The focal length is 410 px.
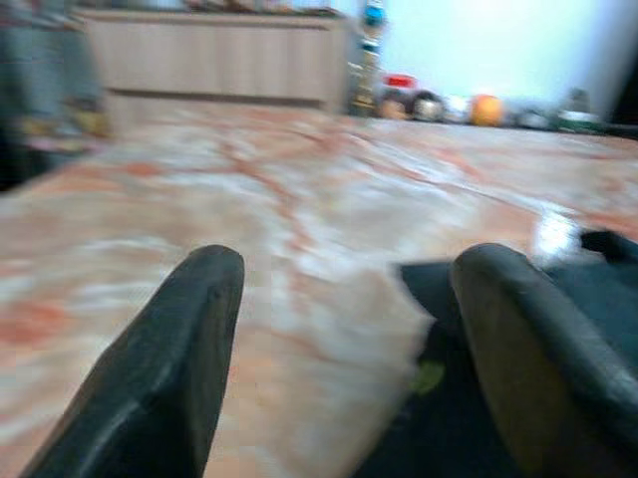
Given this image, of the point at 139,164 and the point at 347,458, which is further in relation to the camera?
the point at 139,164

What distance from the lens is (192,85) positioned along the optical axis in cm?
92.5

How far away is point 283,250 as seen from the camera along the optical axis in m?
0.34

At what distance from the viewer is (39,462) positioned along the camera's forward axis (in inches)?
2.40

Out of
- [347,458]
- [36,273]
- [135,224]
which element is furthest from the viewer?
[135,224]

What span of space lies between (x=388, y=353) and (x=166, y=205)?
0.28 m

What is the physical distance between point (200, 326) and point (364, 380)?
0.17 m

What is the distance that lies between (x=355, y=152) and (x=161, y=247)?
12.99 inches

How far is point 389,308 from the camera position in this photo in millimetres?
278

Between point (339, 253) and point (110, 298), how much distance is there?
0.566 ft

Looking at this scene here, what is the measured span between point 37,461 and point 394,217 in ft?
1.19

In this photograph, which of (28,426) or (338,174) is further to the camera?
(338,174)

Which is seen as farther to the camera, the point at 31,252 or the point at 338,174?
the point at 338,174

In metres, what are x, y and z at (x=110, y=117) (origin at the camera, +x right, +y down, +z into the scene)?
(-0.524, -0.301, 0.991)

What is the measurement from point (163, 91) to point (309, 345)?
883 millimetres

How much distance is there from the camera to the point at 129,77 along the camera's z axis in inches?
36.62

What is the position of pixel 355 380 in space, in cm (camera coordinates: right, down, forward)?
(1.8, 7.8, 22.3)

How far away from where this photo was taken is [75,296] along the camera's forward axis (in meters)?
0.28

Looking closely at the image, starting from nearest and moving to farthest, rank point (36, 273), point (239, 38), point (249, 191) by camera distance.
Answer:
point (36, 273), point (249, 191), point (239, 38)

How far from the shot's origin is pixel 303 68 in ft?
2.90

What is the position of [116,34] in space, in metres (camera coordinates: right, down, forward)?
(-0.454, -0.450, 0.883)

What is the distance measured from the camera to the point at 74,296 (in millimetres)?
277

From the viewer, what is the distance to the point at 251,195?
43.5 cm
